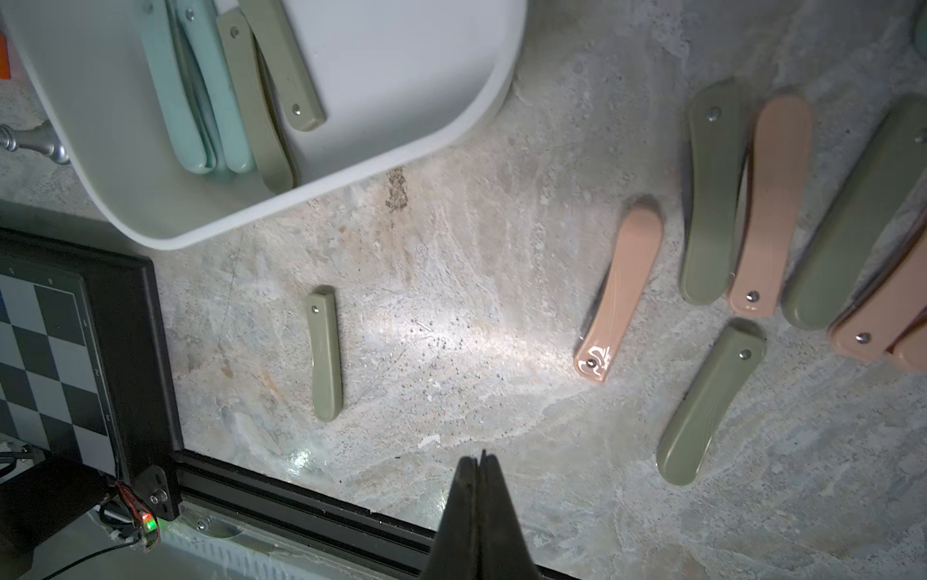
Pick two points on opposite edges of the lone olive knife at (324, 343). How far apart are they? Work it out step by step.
Actual span: about 10.1 cm
Endpoints: (320, 286), (330, 421)
Span in pixels = sqrt((330 - 320)^2 + (421 - 286)^2) = 135 px
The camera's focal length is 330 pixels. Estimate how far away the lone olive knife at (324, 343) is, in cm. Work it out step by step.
Distance from the camera = focal length * actual span / span in pixels = 330 * 10.1 / 135 = 24.7 cm
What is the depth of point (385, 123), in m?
0.191
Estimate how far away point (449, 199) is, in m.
0.198
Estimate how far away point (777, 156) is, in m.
0.154
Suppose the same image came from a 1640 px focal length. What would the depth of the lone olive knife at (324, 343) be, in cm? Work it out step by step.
Distance from the camera = focal length * actual span / span in pixels = 1640 * 10.1 / 135 = 122.7 cm
